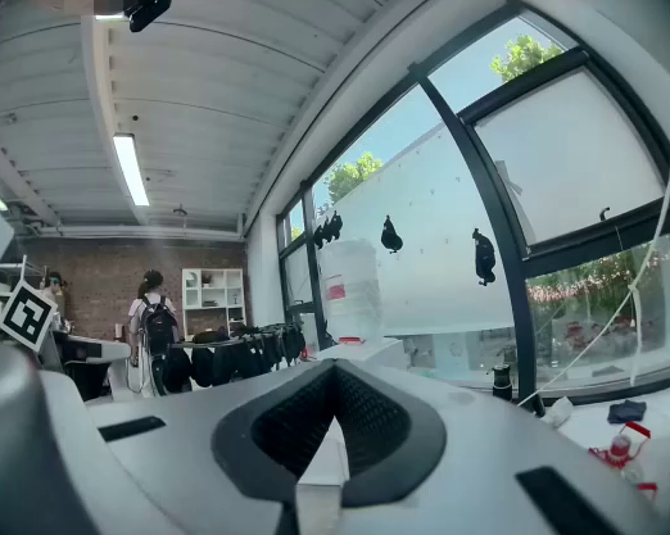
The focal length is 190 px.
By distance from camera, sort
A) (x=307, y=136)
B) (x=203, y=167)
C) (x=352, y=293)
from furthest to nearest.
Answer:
(x=203, y=167), (x=307, y=136), (x=352, y=293)

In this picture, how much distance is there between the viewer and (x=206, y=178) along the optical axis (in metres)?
2.36

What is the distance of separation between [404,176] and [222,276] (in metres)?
3.37

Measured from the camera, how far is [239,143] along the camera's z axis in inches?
76.07

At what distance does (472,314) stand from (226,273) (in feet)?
12.07

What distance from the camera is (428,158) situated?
1097mm

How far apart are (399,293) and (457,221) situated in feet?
1.95

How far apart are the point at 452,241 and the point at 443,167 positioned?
1.520 feet

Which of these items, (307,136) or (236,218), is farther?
(236,218)

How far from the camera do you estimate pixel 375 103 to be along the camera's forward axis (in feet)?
4.49

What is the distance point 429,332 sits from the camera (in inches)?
43.42

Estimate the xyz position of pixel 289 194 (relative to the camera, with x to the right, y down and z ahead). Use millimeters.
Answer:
(-652, -1052, 2645)

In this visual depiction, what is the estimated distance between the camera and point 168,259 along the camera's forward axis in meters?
2.95

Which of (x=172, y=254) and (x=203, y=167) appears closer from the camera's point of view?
(x=203, y=167)

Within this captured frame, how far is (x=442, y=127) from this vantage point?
38.96 inches

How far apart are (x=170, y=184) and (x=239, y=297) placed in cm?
221.4

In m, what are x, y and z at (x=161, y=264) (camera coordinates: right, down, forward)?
(-3.191, -0.055, 2.852)

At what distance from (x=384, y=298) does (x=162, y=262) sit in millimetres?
3852

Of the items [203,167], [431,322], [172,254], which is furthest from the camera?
[172,254]

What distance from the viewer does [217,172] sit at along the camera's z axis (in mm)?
2315

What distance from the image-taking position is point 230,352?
945mm

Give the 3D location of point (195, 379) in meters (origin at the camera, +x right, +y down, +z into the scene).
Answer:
(-0.795, 0.637, 0.873)
